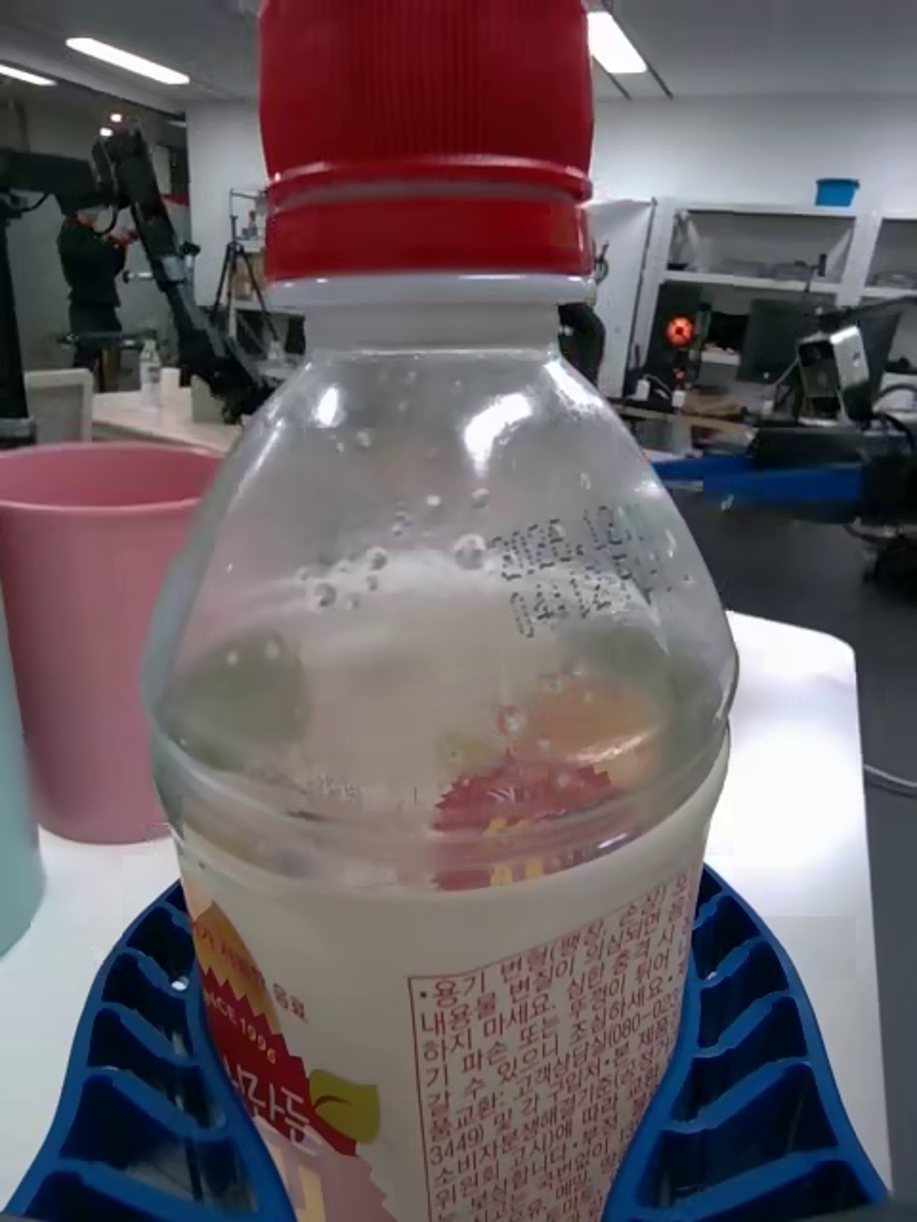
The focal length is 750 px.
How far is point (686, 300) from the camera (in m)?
3.524
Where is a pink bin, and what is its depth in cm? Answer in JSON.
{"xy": [85, 558], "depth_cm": 39.2}
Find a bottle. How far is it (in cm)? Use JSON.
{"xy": [151, 371], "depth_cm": 241.0}
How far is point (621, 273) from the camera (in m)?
5.681
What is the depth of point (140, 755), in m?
0.453
